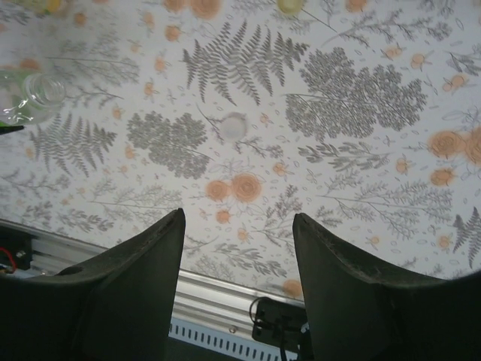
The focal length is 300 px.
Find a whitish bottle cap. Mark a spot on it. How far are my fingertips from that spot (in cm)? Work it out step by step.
Where the fingertips would meet: pixel (238, 217), depth ≈ 14.9 cm
Whitish bottle cap: pixel (233, 129), depth ≈ 38.7 cm
Ahead = object depth - fingertip depth = 38.7 - 14.9 = 23.8 cm
Right of the fingertips ≈ -1.0 cm
Down from the fingertips ≈ -8.4 cm
Straight-line distance = √(ahead² + right² + down²) = √(23.8² + (-1.0)² + (-8.4)²) = 25.3 cm
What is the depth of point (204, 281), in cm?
45.2
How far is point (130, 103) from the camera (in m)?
0.413
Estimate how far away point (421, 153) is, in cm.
34.1
